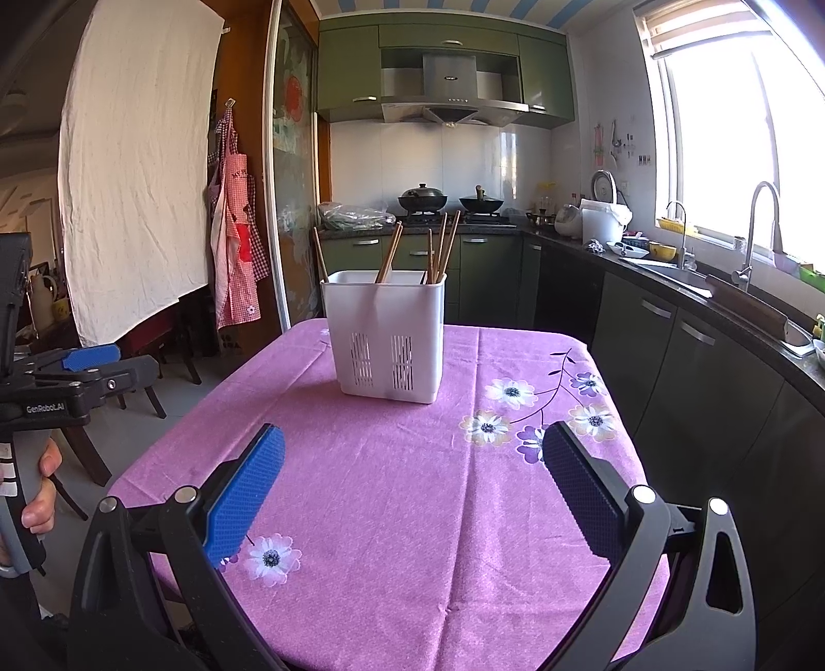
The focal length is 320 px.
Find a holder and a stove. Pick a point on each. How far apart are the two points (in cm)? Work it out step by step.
Holder: at (386, 335), depth ≈ 37.1 cm
Stove: at (423, 219), depth ≈ 202.4 cm
Difference in the image plane ≈ 81.6 cm
Depth difference = 202.4 − 37.1 = 165.3 cm
Total distance = √(difference in the image plane² + depth difference²) = √(81.6² + 165.3²) = 184.3 cm
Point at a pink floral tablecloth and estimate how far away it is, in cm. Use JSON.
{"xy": [413, 490], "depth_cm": 28.1}
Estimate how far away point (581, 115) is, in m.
1.528
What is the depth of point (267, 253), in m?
1.273
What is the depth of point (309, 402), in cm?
41.5
